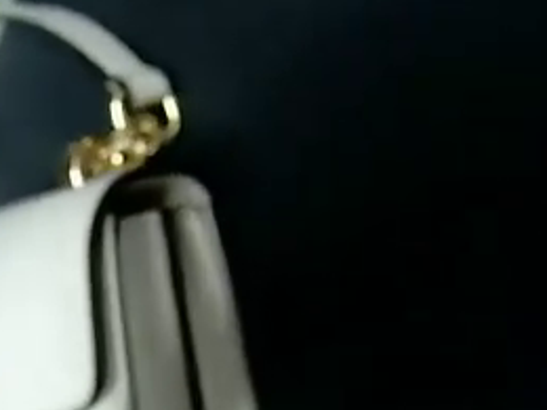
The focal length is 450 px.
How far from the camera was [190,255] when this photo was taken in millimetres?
129

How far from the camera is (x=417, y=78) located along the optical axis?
0.342 ft

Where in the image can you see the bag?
(34, 329)

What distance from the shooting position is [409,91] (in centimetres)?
10.6

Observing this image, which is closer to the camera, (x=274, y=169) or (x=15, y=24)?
(x=274, y=169)

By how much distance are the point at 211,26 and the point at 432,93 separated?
0.07m

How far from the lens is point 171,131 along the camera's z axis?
0.458ft

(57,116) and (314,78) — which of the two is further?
(57,116)

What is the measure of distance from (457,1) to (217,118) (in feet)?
0.26

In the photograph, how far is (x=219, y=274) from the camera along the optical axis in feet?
0.43

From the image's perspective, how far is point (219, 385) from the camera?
0.415 ft

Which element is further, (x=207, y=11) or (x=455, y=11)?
(x=207, y=11)

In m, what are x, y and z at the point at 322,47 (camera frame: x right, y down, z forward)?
(0.015, -0.042, 0.115)

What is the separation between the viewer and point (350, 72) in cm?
11.3

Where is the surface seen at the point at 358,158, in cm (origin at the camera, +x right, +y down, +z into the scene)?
(2.2, -1.2, 11.5)

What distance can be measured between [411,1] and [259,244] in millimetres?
82

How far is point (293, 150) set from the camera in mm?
124

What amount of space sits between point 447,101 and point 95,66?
0.401 feet
